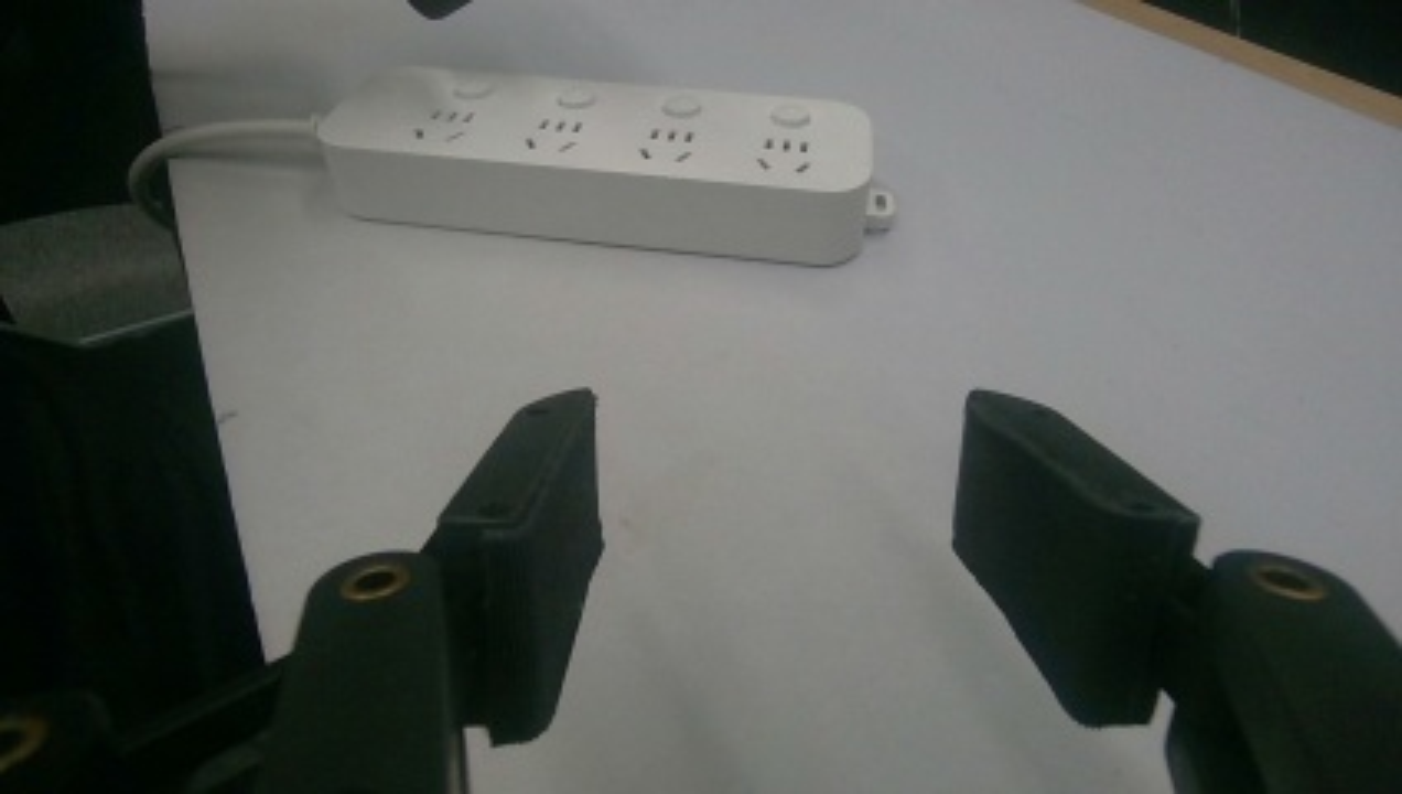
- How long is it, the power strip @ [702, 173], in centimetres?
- That's around 19.8 centimetres.
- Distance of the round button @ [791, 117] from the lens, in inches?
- It's roughly 10.7 inches from the lens.
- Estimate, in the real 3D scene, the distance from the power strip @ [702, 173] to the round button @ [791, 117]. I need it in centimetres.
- Around 5.2 centimetres, point to point.
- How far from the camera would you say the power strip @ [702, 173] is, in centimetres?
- Somewhere near 24.5 centimetres.
